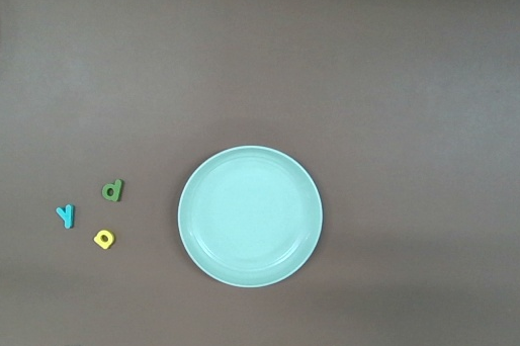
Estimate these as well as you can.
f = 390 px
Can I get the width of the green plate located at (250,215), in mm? About 201 millimetres.
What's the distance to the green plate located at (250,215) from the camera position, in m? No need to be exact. Roughly 0.56 metres from the viewpoint.
